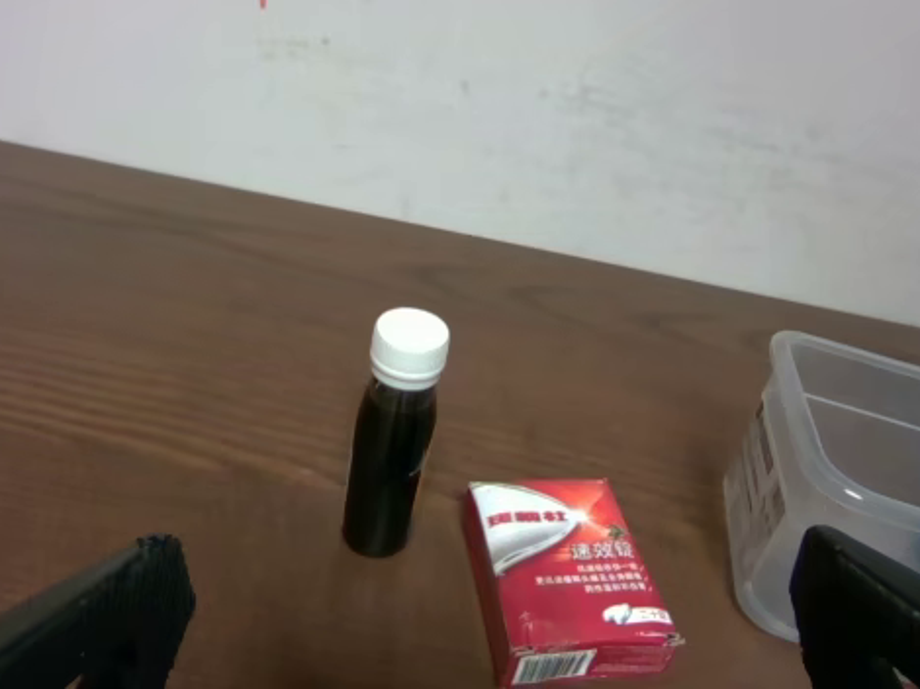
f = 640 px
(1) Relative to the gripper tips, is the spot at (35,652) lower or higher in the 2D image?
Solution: lower
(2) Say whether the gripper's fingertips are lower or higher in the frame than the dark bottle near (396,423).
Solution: lower
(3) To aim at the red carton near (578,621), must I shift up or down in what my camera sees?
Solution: down
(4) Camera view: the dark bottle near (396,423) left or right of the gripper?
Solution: left
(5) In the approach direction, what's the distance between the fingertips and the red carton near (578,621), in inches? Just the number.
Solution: 3.8
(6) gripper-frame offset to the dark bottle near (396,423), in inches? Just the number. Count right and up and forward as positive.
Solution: -1.2, -2.7, 5.5
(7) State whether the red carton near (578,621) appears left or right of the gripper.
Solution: right
